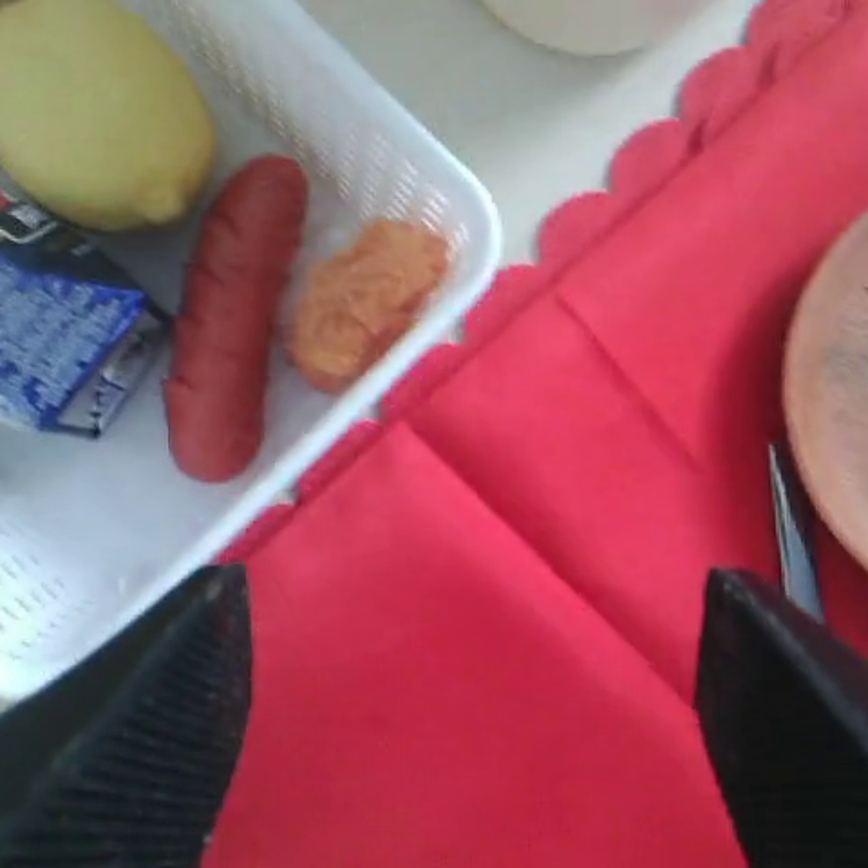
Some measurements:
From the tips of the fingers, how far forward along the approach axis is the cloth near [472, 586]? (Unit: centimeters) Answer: The cloth near [472, 586]: 13.1 centimeters.
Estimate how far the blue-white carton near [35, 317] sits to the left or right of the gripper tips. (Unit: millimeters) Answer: Estimate: 108 millimeters left.
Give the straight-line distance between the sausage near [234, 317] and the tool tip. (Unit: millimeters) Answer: Close to 152 millimeters.
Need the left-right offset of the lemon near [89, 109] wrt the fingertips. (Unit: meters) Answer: 0.097 meters left.
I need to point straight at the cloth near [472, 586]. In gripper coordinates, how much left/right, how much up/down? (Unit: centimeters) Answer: Move the gripper 0.2 centimeters left and 7.8 centimeters down.
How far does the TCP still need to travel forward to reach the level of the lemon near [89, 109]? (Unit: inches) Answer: 5.2 inches.
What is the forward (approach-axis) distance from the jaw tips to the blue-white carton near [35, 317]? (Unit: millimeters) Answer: It's 109 millimeters.
